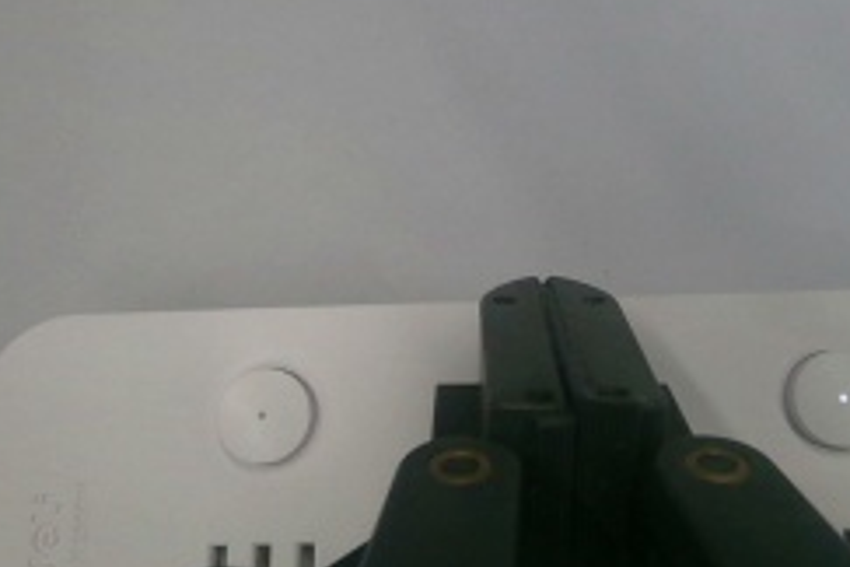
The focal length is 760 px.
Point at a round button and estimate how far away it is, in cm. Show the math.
Position in the image: (841, 404)
Opposite edges: (831, 444), (846, 354)
Span in the image = √((846 − 831)² + (444 − 354)²) = 91 px
Actual span ≈ 1.3 cm
Depth = focal length × actual span / span in the image = 760 × 1.3 / 91 = 10.9 cm
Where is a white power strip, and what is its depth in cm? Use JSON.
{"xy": [190, 442], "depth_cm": 11.3}
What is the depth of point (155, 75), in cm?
16.0
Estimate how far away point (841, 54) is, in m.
0.16
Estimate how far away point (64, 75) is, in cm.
16.1
